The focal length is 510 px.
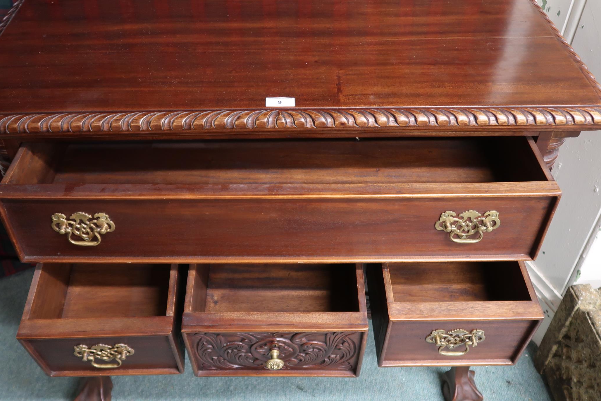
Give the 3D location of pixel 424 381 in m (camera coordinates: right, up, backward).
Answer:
(0.28, -0.42, -1.19)

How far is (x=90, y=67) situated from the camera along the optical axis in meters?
0.78

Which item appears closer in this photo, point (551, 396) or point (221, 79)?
point (221, 79)

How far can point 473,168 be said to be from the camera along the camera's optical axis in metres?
0.93

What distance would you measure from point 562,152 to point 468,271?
347 millimetres

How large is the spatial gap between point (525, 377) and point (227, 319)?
77 cm

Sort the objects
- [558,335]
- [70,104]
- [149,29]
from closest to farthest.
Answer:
1. [70,104]
2. [149,29]
3. [558,335]

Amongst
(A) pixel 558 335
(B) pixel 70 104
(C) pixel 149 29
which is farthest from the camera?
(A) pixel 558 335

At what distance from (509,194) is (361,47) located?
0.32 meters

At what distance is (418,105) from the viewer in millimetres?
712

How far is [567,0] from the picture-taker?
1.06 m

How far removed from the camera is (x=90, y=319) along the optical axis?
0.84 metres

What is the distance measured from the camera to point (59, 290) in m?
0.99

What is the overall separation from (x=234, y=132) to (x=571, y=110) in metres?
0.46

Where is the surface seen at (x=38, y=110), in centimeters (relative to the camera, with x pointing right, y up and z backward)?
(-37, 13, -70)

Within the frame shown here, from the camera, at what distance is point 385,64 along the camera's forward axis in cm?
79

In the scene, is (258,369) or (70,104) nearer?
(70,104)

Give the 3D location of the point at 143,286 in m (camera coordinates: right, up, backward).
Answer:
(-0.32, -0.18, -1.04)

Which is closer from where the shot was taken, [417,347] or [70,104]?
[70,104]

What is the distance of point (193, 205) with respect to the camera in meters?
0.73

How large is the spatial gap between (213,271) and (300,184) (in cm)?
41

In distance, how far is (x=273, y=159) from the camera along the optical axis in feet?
3.03

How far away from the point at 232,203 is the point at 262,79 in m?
0.19
